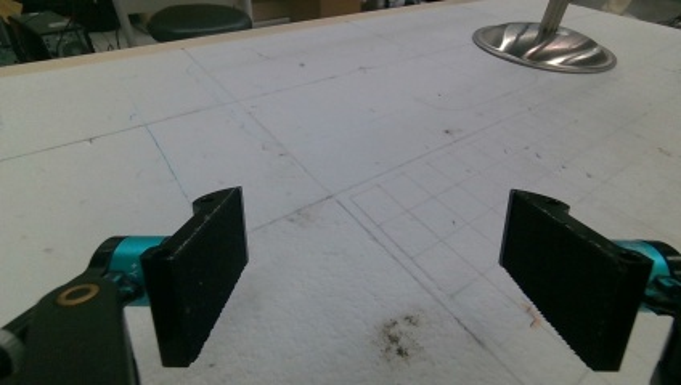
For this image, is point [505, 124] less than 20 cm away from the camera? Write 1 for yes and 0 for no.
0
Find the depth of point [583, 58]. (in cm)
approximately 35.9 cm
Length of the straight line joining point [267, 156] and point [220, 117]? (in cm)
approximately 5.9 cm
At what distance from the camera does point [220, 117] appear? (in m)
approximately 0.240 m
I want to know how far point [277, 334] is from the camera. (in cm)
approximately 12.3 cm
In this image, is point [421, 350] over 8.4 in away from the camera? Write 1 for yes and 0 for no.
0
